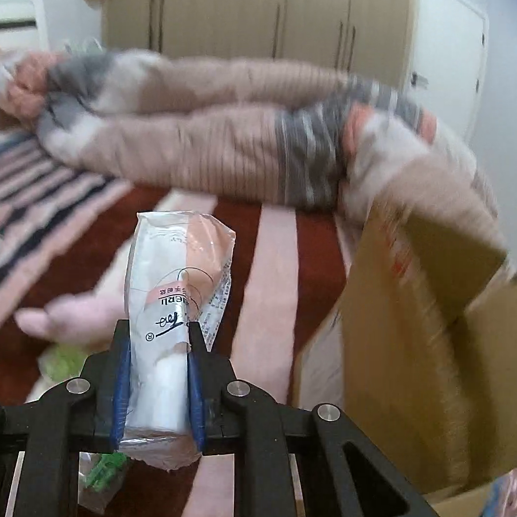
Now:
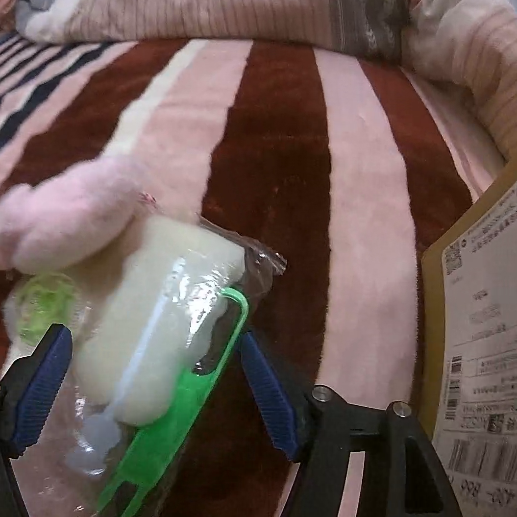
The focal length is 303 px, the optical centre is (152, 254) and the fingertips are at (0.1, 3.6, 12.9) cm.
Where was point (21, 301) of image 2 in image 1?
[52, 358]
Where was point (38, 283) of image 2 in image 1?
[65, 351]
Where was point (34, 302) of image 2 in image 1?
[59, 361]
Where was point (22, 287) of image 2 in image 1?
[52, 351]
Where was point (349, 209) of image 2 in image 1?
[249, 329]
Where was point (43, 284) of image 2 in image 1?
[68, 352]
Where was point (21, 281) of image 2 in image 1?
[52, 348]
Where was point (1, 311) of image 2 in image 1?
[36, 362]
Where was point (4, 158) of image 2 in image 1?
[32, 263]
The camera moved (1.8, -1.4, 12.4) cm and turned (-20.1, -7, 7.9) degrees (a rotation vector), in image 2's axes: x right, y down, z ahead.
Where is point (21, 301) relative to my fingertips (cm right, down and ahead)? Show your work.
Same point in image 1: (52, 358)
Lens distortion: significant, but it mostly cancels in the depth
With the camera's turn undone = (52, 358) rotated by (20.1, 7, -7.9) degrees = (103, 256)
Shift in x = 103 − 21 = 82 px
Pixels from centre = 103 − 152 = -49 px
Depth = (focal length × move right − pixels from centre × move ahead) ÷ shift = (303 × 1.8 − (-49) × 12.4) ÷ 82 = (545.4 − (-607.6)) ÷ 82 = 1153 ÷ 82 = 14.1 cm
Right of the camera ≈ -6.5 cm
Down from the camera ≈ 2.3 cm
From the fingertips = (right, down, depth) − fingertips = (-6.5, 2.3, 14.1) − (0.1, 3.6, 12.9) = (-6.6, -1.3, 1.2) cm
Would closing now pinch that exact spot? no
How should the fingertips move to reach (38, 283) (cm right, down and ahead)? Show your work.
Same point in image 1: (65, 351)
Lens distortion: small
With the camera's turn undone = (65, 351) rotated by (20.1, 7, -7.9) degrees = (113, 248)
Shift in x = 113 − 38 = 75 px
Pixels from centre = 113 − 152 = -39 px
Depth = (focal length × move right − pixels from centre × move ahead) ÷ shift = (303 × 1.8 − (-39) × 12.4) ÷ 75 = (545.4 − (-483.6)) ÷ 75 = 1029 ÷ 75 = 13.7 cm
Right of the camera ≈ -5.4 cm
Down from the camera ≈ 1.4 cm
From the fingertips = (right, down, depth) − fingertips = (-5.4, 1.4, 13.7) − (0.1, 3.6, 12.9) = (-5.5, -2.2, 0.8) cm
Would closing now pinch that exact spot? no
